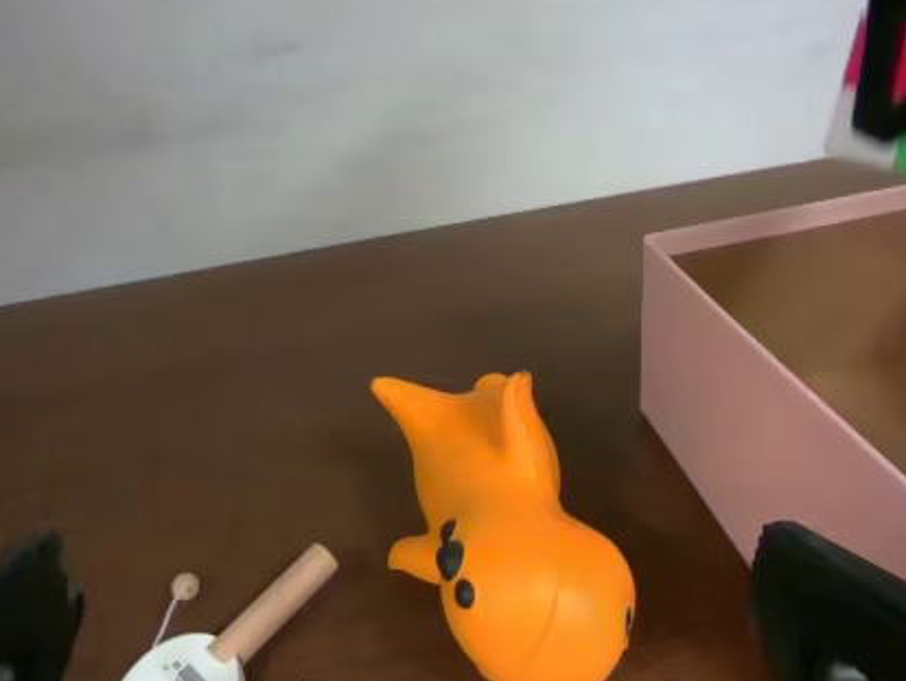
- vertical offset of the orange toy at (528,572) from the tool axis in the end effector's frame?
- Down 99 millimeters.
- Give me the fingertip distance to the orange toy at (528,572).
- 140 millimeters.
